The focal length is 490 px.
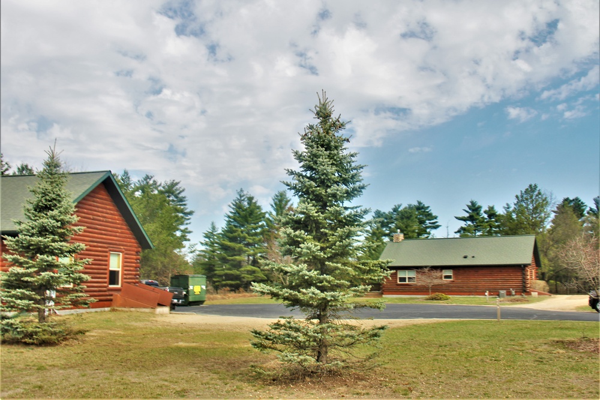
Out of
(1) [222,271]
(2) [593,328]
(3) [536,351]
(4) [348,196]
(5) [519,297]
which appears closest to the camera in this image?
(4) [348,196]

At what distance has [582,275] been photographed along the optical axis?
14188mm

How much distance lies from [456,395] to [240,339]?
8.36 meters

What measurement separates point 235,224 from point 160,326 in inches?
1789

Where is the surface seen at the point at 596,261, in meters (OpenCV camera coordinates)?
(8.21, 1.70, 13.70)

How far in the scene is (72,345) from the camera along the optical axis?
13422 millimetres

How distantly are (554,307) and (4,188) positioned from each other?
30034mm

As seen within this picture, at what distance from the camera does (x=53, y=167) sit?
46.9ft

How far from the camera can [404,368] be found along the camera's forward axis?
35.3ft

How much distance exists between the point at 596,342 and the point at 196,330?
40.5 feet

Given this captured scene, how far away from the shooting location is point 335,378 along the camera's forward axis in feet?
31.6

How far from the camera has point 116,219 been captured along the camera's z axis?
24.2 metres

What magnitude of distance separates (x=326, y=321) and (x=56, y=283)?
26.4ft

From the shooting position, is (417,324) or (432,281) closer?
(417,324)

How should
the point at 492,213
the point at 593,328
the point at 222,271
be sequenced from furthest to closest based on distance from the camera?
the point at 492,213, the point at 222,271, the point at 593,328

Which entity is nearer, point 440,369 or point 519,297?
point 440,369

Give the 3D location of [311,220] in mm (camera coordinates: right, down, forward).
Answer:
(228, 431, 10141)

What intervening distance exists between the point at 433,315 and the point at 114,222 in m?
16.3

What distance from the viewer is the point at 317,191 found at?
397 inches

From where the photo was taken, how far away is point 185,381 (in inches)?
372

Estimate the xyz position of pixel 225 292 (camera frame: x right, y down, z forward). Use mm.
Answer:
(-8780, 10949, 58500)

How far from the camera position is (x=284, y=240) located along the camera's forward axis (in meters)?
9.91

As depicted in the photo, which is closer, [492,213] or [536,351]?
[536,351]
